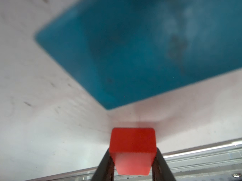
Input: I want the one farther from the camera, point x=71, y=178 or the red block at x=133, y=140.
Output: Point x=71, y=178, I'd say.
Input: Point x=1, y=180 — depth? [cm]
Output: It's 29.8cm away.
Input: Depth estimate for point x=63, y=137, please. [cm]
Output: It's roughly 10.7cm from the lens.
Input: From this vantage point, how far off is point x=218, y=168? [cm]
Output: Approximately 12.8cm.
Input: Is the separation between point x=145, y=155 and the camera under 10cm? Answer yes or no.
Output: yes
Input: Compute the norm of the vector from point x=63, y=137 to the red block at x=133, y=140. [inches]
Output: My estimate is 2.4in.
